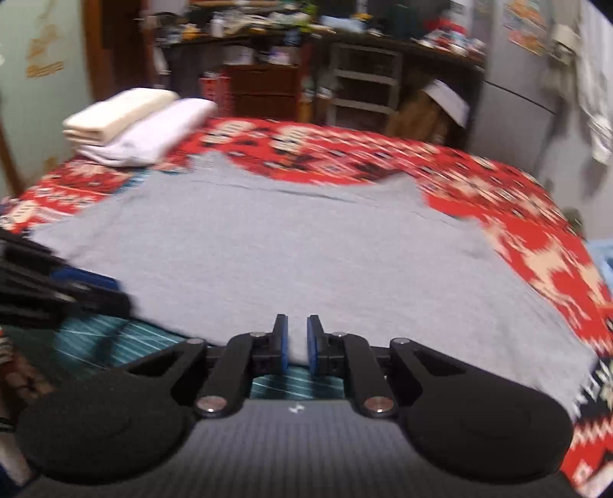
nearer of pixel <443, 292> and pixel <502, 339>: pixel <502, 339>
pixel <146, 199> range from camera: 30 centimetres
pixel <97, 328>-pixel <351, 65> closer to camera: pixel <97, 328>
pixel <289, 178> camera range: 36 centimetres
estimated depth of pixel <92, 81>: 118 centimetres
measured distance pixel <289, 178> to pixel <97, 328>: 28 centimetres
